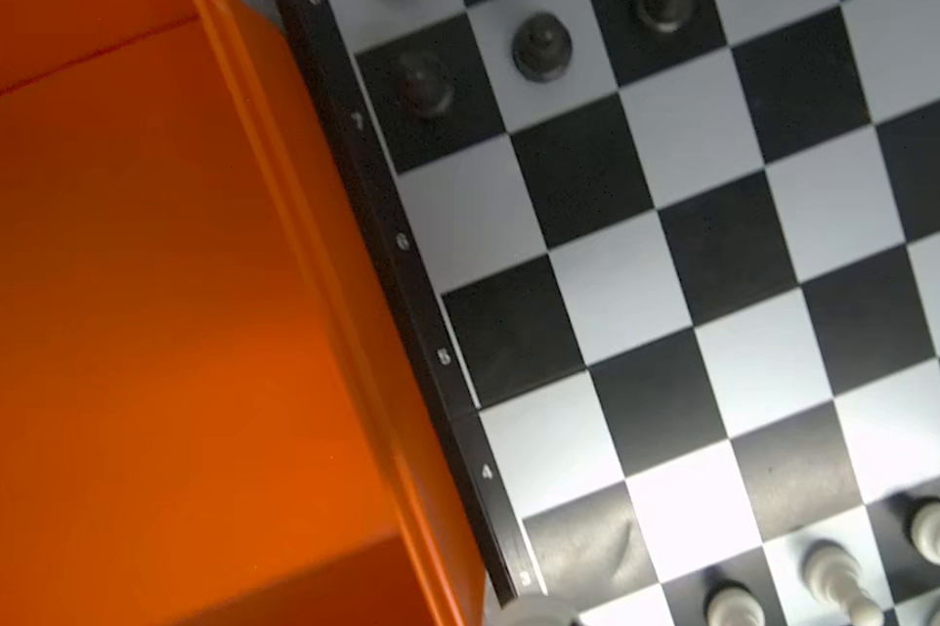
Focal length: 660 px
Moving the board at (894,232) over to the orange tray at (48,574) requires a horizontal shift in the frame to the left.
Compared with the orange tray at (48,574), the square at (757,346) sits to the right in the photo.
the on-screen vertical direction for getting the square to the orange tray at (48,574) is down
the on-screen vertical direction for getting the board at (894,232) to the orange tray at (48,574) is down
